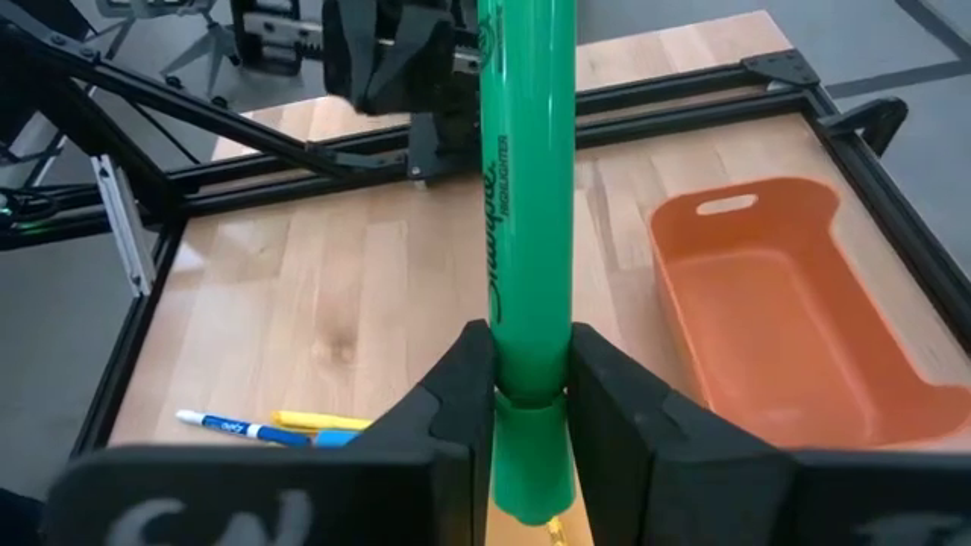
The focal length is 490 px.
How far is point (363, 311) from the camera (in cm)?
46.6
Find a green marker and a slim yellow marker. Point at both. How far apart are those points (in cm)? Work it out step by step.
Green marker: pixel (527, 28), depth: about 8.6 cm
Slim yellow marker: pixel (292, 419), depth: about 40.9 cm
Offset across the image: about 23.7 cm
Depth offset = 40.9 - 8.6 = 32.3 cm
Straight-line distance = sqrt(offset across the image^2 + depth offset^2) = sqrt(23.7^2 + 32.3^2) = 40.1 cm
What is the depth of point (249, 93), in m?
2.11
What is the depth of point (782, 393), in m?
0.35
